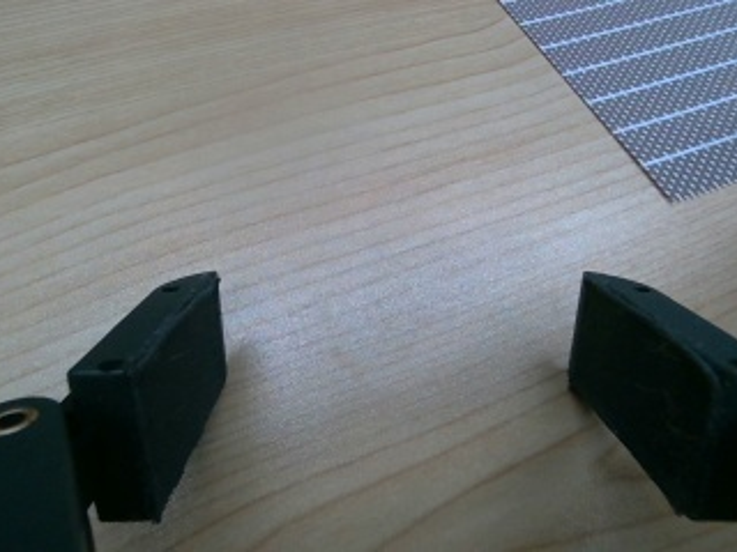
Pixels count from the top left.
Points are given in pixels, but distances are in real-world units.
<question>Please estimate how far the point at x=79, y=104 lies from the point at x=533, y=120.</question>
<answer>13.0 centimetres</answer>
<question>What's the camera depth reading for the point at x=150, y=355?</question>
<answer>6.7 centimetres</answer>
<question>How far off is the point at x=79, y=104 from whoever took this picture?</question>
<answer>14.2 centimetres</answer>
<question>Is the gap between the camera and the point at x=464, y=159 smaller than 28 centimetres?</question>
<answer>yep</answer>
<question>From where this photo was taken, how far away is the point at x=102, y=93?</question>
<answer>14.4 centimetres</answer>
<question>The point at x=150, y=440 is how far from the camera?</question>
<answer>6.6 centimetres</answer>
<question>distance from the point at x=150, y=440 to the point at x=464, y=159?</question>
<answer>10.3 centimetres</answer>
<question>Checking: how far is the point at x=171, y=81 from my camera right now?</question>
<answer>14.7 centimetres</answer>
